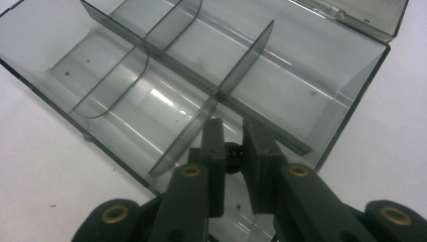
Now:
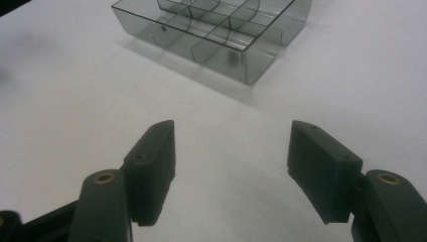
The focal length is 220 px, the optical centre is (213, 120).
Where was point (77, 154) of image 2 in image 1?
out of view
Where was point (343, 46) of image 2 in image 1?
[394, 156]
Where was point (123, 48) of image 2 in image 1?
[28, 99]
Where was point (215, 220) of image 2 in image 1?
out of view
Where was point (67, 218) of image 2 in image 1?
on the gripper
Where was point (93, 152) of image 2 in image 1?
out of view
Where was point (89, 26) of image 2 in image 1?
out of view
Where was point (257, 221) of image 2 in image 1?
out of view
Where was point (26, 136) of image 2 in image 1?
out of view
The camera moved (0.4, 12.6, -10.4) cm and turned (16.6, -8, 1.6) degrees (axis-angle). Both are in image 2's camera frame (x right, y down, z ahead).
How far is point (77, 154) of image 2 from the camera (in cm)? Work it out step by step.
In image 1: out of view, so can't triangulate
Depth ≈ 19.2 cm
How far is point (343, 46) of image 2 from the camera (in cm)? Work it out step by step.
In image 1: (394, 156)
Lens distortion: small
Without the rotation = (394, 156) rotated by (-16.6, 8, -1.6) degrees = (479, 231)
Shift in y = 231 - 46 = 185 px
Pixels from centre = 231 - 120 = 111 px
Depth = (focal length × move down - pixels from centre × move ahead) / shift = (220 × 12.6 - 111 × (-10.4)) / 185 = (2772 - (-1154.4)) / 185 = 3926.4 / 185 = 21.2 cm
